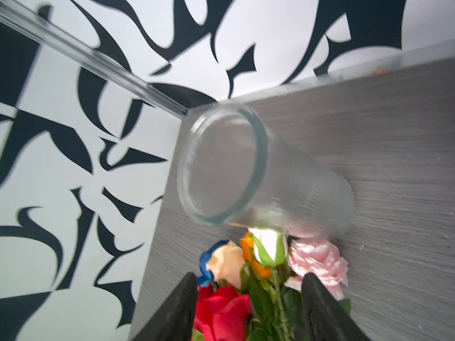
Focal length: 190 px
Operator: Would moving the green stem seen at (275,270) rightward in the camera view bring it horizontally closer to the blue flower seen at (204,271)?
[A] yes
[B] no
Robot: B
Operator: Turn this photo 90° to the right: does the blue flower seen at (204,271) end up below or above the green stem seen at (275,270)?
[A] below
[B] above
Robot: B
